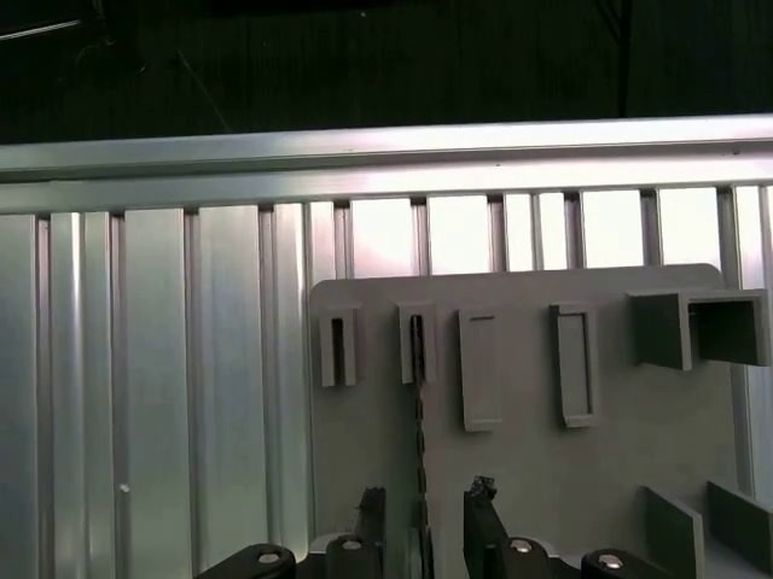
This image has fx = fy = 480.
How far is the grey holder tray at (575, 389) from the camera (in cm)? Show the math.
True span ≈ 20.9 cm
Opposite edges: (313, 431), (732, 421)
Apparent span = √((732 - 313)² + (431 - 421)²) = 419 px
Depth = focal length × true span / apparent span = 480 × 20.9 / 419 = 23.9 cm
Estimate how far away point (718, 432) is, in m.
0.235
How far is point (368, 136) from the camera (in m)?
0.247
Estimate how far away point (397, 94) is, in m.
1.069
